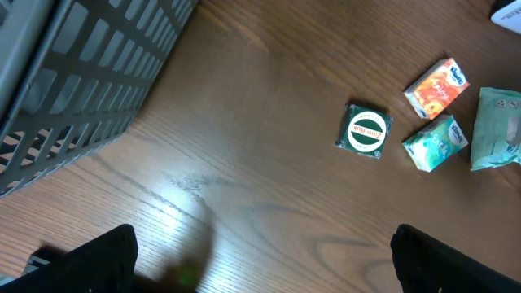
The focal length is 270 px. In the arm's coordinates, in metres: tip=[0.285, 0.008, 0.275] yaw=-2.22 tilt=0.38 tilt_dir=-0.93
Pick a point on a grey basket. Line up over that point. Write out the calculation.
Grey basket: pixel (103, 45)
Going straight down, the gripper lands at: (239, 152)
Offset right in the image ≈ -0.092 m
Offset up in the image ≈ 0.091 m
Image right, in the arm's axes = (cos(yaw), sin(yaw)) = (cos(-2.22), sin(-2.22)) = (-0.605, -0.797)
Image up, in the arm's axes = (-sin(yaw), cos(yaw)) = (0.797, -0.605)
Move = offset right × image right + offset up × image up = -0.092 × (-0.605, -0.797) + 0.091 × (0.797, -0.605) = (0.128, 0.018) m
New position = tip + move = (0.285, 0.008) + (0.128, 0.018) = (0.413, 0.026) m
Distance to move = √(0.128² + 0.018²) = 0.129 m
Already lined up (within 0.02 m)? 0.129 ≥ 0.02, so no
